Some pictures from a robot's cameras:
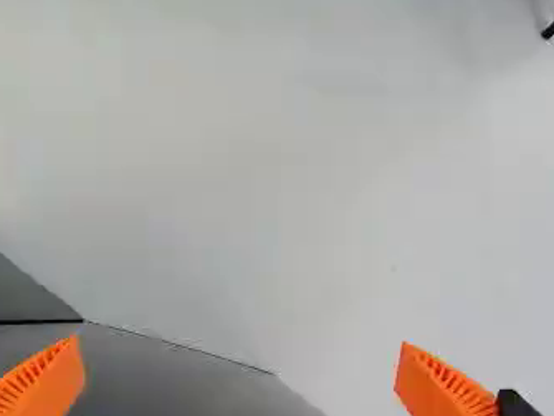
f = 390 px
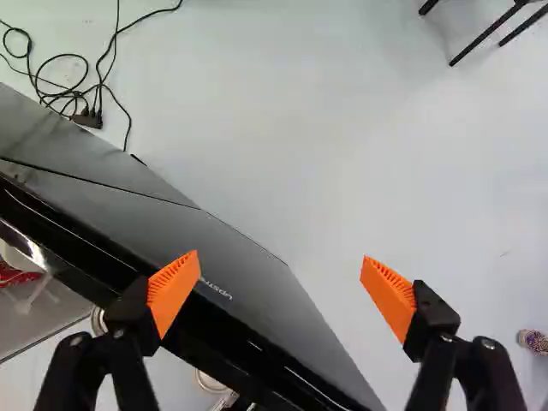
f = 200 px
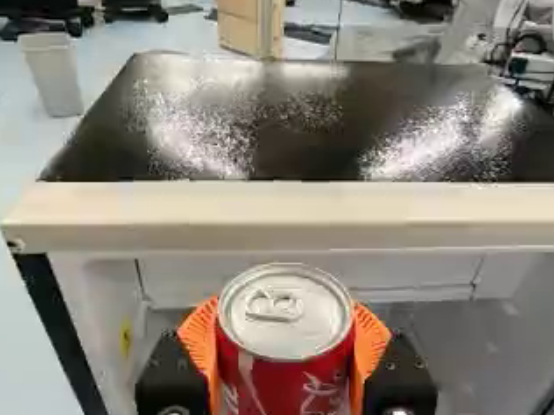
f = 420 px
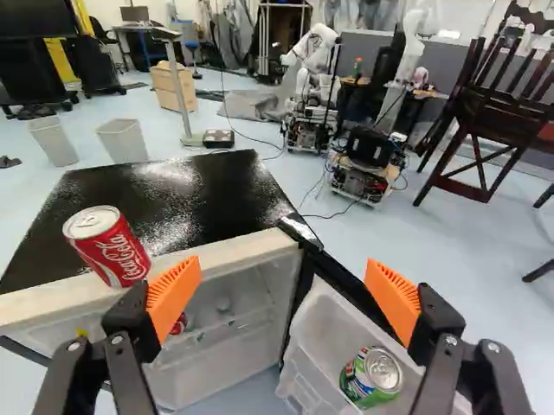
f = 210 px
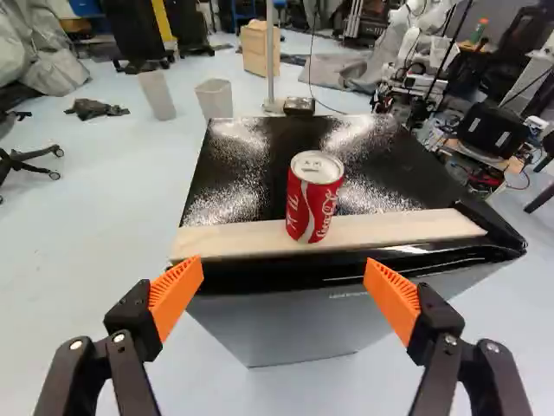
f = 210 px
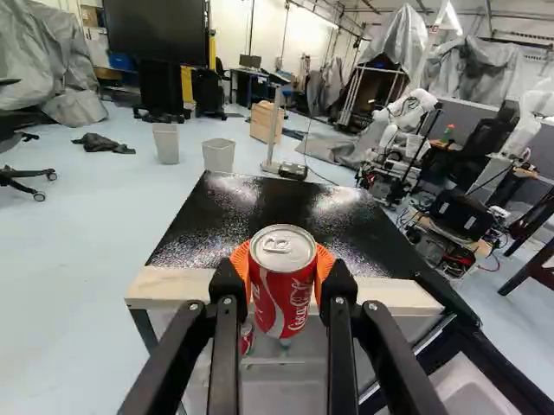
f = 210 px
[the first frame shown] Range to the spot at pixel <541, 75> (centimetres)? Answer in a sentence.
The spot at pixel <541, 75> appears at a camera distance of 134.5 centimeters.
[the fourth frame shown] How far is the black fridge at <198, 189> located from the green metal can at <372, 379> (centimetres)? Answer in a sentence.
The black fridge at <198, 189> and the green metal can at <372, 379> are 46.0 centimeters apart.
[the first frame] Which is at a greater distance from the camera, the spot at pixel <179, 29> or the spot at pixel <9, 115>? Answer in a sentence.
Of the two, the spot at pixel <179, 29> and the spot at pixel <9, 115>, the farther is the spot at pixel <179, 29>.
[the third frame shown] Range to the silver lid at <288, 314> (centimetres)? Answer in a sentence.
The silver lid at <288, 314> sits 18.4 centimeters from the camera.
